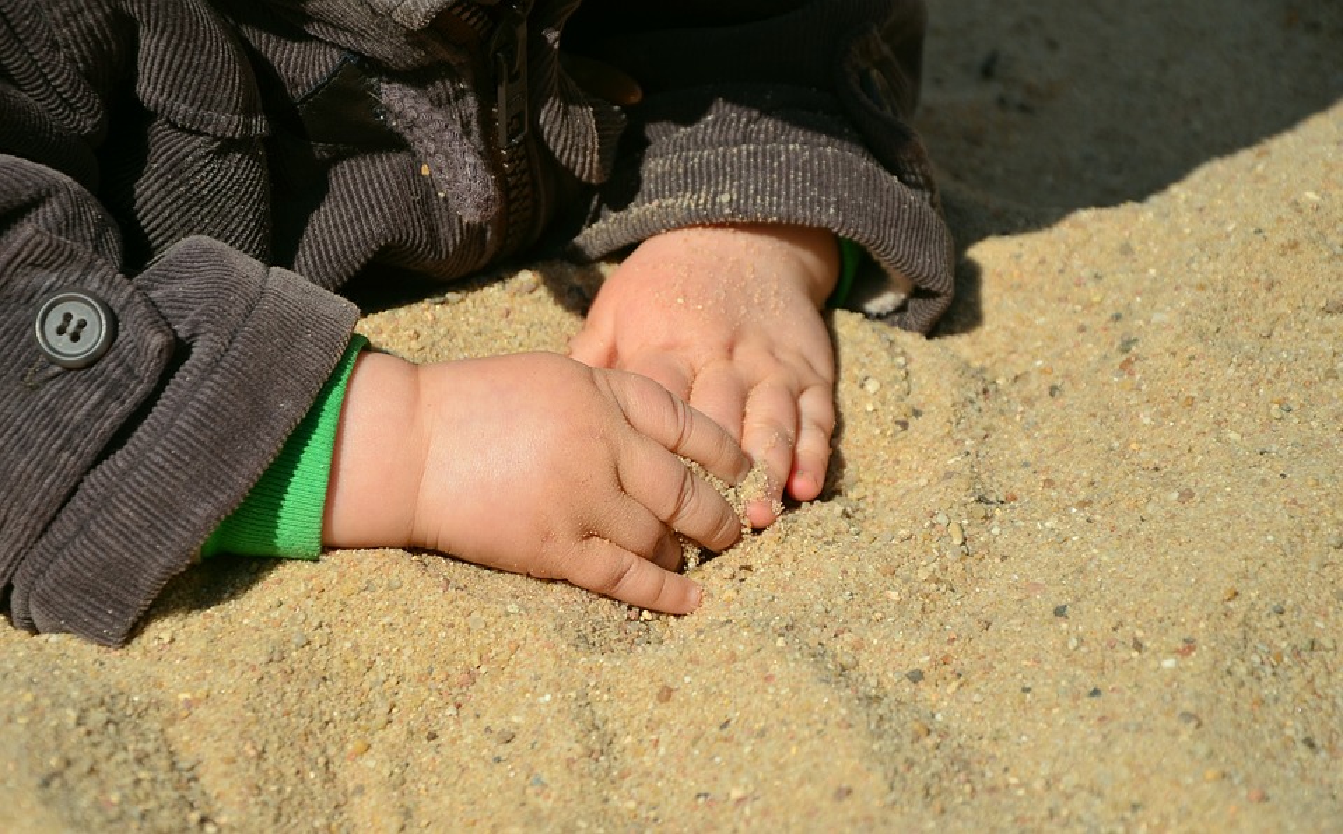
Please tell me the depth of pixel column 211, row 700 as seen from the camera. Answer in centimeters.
45.6 cm

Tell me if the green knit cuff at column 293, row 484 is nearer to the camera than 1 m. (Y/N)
Y

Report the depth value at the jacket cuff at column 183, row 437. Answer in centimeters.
46.5 cm

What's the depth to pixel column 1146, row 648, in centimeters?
45.1 cm

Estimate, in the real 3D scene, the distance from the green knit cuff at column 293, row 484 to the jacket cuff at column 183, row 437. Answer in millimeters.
31 mm

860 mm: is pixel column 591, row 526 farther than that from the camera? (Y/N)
N

